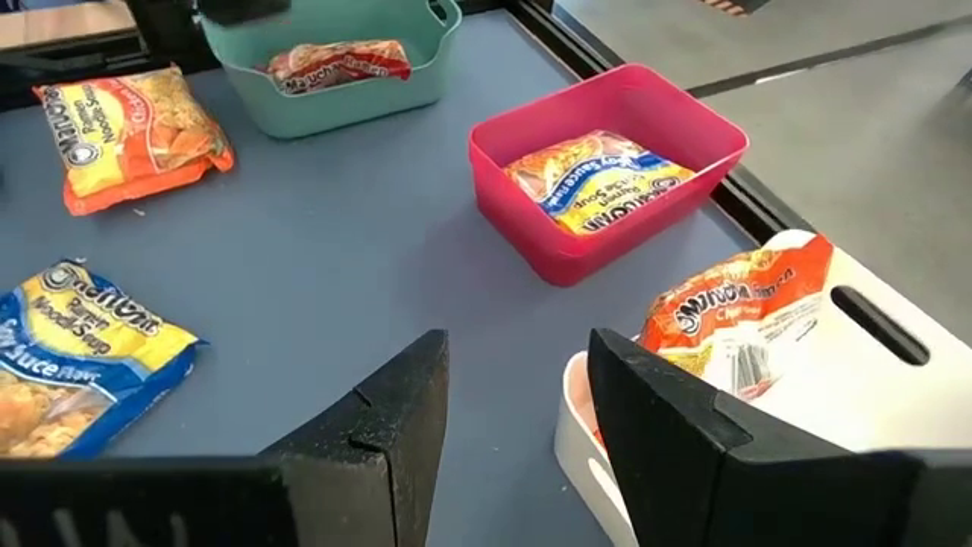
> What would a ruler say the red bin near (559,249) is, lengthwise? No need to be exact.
0.19 meters.
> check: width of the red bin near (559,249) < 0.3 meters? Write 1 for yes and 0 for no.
1
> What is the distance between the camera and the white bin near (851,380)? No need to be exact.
0.29 meters.
